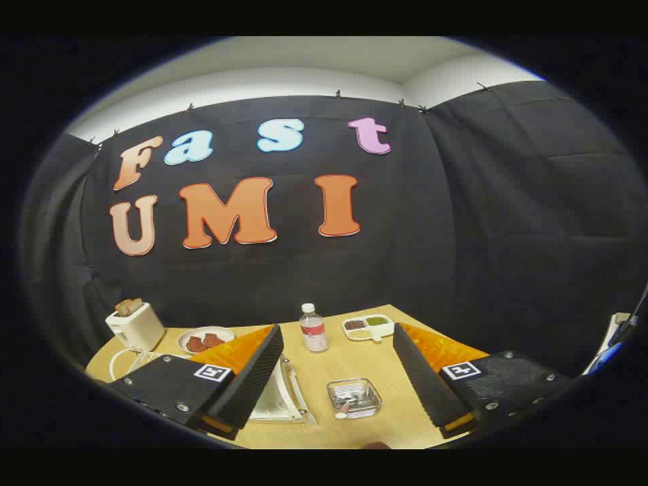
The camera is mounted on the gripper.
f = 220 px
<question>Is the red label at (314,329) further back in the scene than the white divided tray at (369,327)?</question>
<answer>No</answer>
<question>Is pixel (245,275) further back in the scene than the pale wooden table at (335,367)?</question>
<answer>Yes</answer>
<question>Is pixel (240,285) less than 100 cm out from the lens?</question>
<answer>Yes</answer>
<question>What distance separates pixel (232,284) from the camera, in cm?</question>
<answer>That's 73 cm.</answer>
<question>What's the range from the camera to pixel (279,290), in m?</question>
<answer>Somewhere near 0.76 m.</answer>
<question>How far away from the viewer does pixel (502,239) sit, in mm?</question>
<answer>Pixel (502,239) sits about 626 mm away.</answer>
